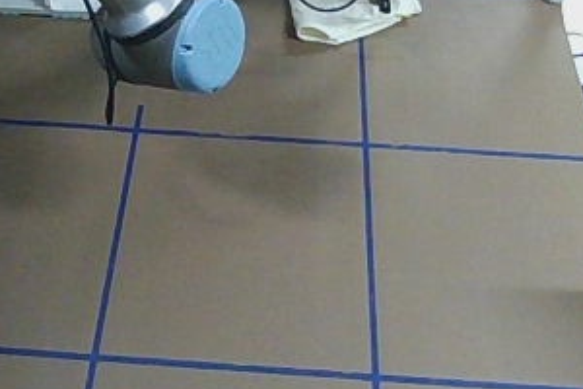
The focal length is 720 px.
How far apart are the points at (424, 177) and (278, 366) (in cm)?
40.8
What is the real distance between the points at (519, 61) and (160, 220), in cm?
73.9
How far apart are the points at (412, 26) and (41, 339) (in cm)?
89.0
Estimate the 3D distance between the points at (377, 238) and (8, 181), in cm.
60.9
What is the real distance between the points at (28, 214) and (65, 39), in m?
0.382
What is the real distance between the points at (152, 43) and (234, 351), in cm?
47.0
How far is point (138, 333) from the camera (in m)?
1.039
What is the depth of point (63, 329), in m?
1.040
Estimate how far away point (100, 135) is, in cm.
124.1
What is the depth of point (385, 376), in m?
1.005
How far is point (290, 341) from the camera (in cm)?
103.2
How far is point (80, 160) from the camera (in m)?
1.215
